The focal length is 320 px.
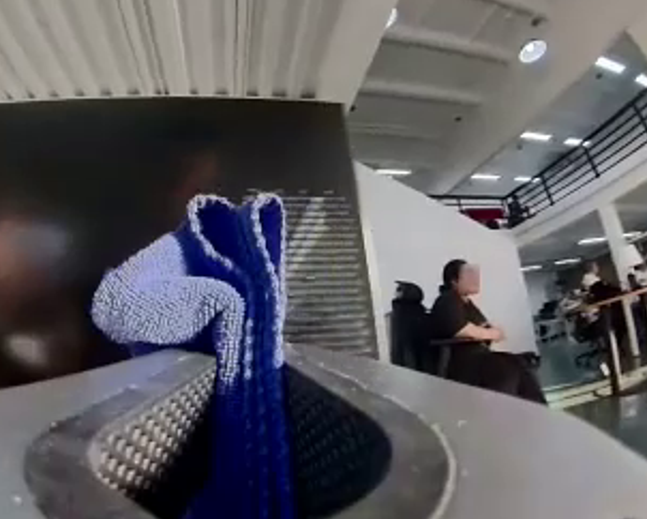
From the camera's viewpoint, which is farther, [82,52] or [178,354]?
[82,52]

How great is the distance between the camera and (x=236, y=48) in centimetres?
187.4

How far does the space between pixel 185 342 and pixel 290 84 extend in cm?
265.3

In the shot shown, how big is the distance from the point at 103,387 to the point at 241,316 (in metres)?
0.043

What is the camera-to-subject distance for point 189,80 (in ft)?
6.835

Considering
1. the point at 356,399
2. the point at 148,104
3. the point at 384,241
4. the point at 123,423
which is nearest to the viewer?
the point at 123,423

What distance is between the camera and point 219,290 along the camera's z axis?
9.5cm

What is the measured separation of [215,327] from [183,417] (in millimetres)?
27

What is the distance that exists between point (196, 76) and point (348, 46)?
1185 millimetres

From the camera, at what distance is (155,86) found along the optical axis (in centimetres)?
207.0

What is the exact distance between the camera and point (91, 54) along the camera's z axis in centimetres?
161.2

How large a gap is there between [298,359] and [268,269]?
2.9 centimetres

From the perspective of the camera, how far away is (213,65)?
6.529ft

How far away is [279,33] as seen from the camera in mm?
1814

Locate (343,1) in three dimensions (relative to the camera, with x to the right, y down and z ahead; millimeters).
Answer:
(205, -1574, 1633)

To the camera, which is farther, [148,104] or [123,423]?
[148,104]

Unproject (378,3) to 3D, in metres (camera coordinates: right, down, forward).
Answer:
(0.367, -1.349, 1.433)

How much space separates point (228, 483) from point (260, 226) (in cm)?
8.2

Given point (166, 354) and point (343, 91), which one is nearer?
point (166, 354)

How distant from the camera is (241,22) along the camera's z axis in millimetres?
1668

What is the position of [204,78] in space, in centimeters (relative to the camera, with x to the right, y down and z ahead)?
(-88.2, -138.3, 209.7)

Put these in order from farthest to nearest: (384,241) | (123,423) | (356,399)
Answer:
(384,241) > (356,399) > (123,423)

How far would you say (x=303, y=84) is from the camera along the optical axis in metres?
2.357
